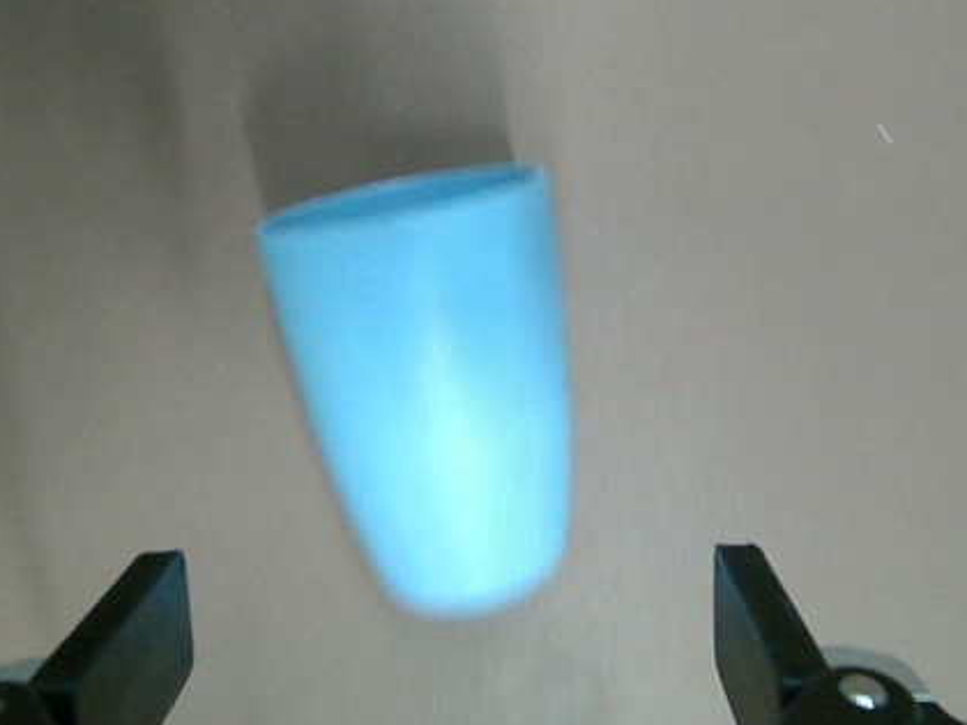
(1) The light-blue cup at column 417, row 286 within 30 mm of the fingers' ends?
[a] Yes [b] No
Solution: b
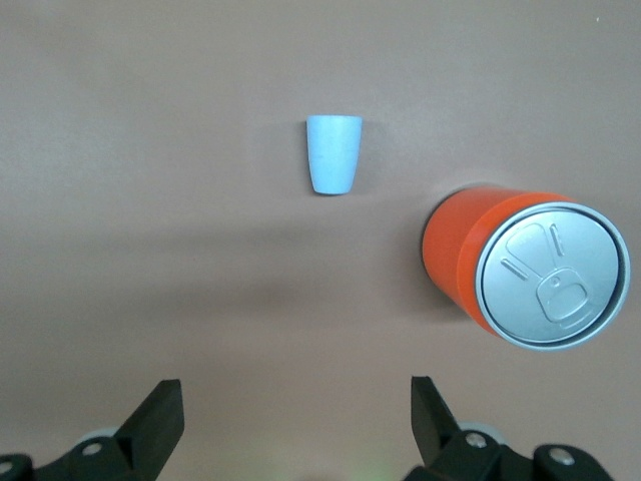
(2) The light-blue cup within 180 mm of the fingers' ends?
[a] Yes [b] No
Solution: b
